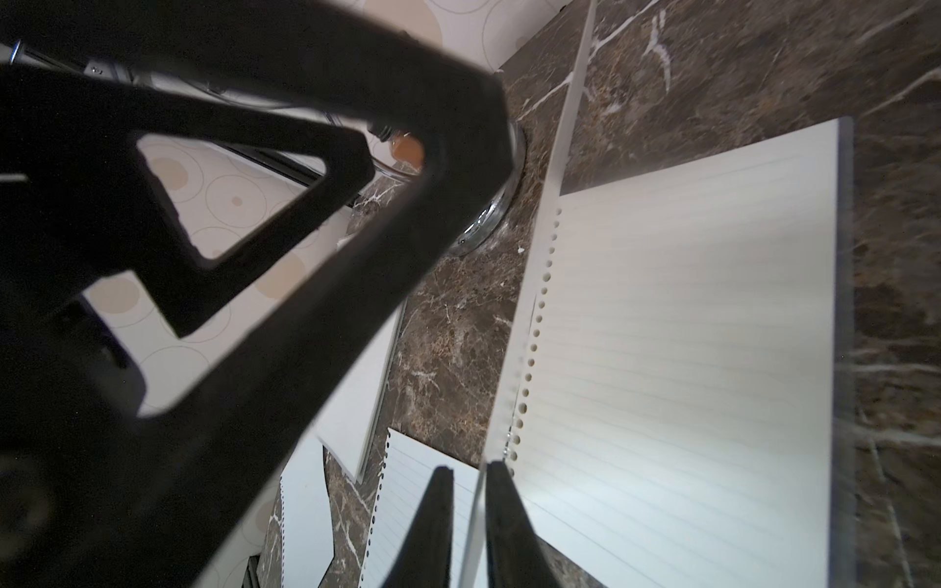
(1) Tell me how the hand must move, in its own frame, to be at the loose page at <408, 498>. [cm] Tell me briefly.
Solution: Go 5.7 cm left, 20.4 cm down and 12.7 cm forward.
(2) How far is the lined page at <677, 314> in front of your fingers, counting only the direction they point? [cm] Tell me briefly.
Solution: Around 8.5 cm to go.
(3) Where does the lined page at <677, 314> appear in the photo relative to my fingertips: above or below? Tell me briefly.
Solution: The lined page at <677, 314> appears above the fingertips in the photo.
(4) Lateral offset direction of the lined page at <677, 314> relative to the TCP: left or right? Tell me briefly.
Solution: Right for the lined page at <677, 314>.
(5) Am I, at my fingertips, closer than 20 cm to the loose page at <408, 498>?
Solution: no
